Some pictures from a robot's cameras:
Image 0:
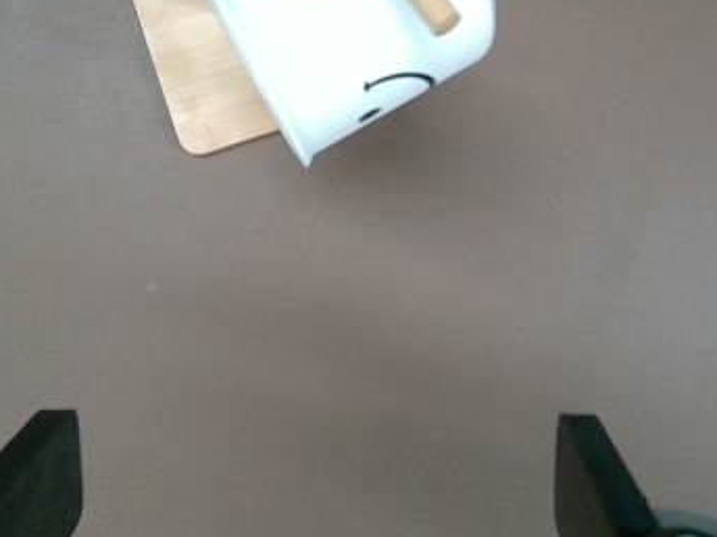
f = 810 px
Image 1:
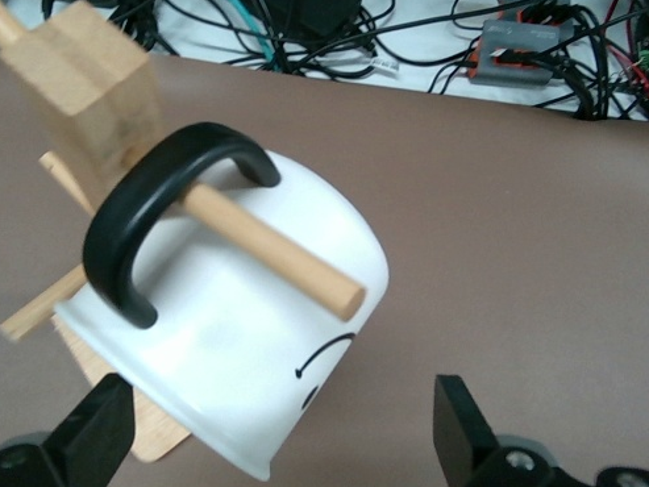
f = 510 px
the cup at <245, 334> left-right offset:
12 millimeters left.
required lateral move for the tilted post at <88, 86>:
Left.
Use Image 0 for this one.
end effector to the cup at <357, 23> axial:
115 millimeters.
